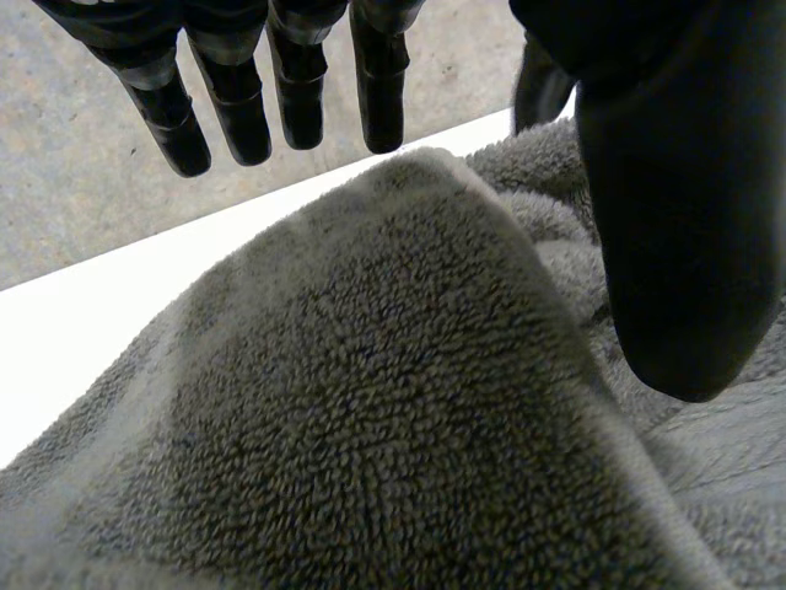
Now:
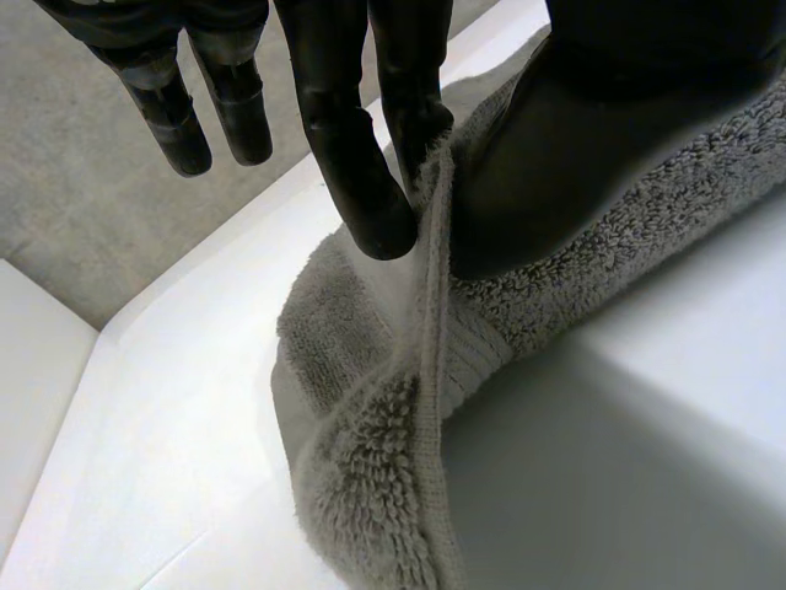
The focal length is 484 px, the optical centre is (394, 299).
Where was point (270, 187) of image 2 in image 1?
[137, 243]
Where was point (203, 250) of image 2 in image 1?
[22, 291]
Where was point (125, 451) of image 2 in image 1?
out of view
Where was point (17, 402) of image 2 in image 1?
out of view
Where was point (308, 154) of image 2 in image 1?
[194, 220]
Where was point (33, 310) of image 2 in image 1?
out of view
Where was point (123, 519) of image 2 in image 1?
out of view
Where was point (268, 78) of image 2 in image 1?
hidden
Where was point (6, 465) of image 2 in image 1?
out of view
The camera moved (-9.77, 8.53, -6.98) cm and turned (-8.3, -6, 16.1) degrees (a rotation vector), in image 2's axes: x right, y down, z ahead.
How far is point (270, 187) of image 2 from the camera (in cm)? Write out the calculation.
Same point in image 1: (137, 243)
Lens distortion: small
Without the rotation = (137, 243) rotated by (8.3, 6, -16.1) degrees = (180, 241)
Disparity in x = 180 - 270 = -90 px
Pixels from centre = 180 - 394 = -214 px
Depth = (focal length · move right - pixels from centre · move ahead) / disparity = (484 · (-9.77) - (-214) · (-6.98)) / (-90) = (-4728.68 - 1493.72) / (-90) = -6222.4 / (-90) = 69.1 cm
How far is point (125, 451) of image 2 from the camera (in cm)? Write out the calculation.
Same point in image 1: out of view, so can't triangulate
Depth ≈ 34.9 cm
